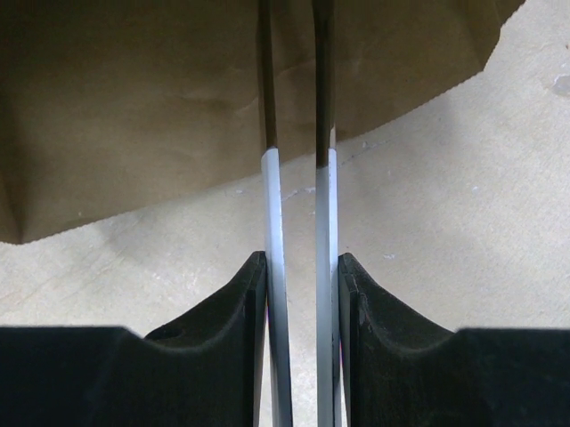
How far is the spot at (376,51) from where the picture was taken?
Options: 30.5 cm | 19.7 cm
19.7 cm
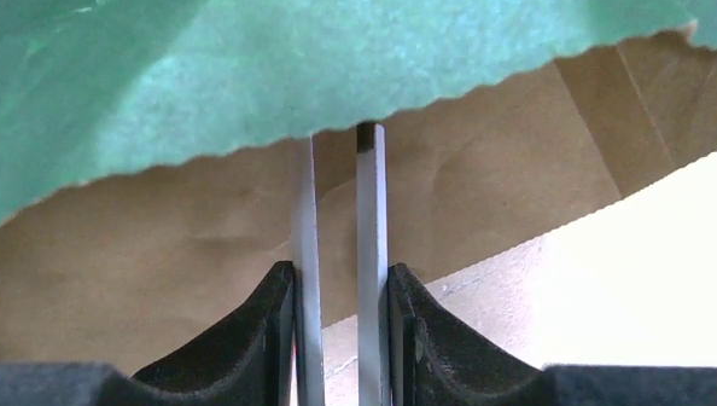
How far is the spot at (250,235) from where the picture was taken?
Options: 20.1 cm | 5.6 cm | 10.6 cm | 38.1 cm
20.1 cm
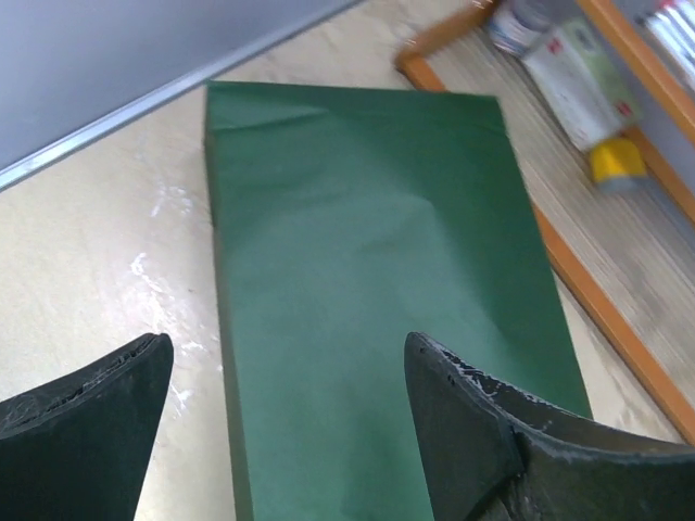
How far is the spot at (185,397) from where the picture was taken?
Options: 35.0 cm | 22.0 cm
35.0 cm
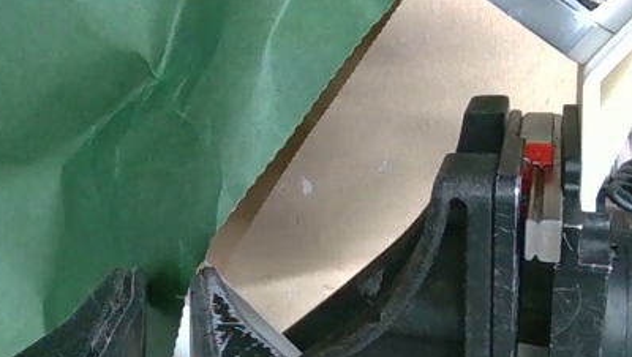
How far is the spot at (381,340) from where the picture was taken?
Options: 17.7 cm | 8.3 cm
17.7 cm
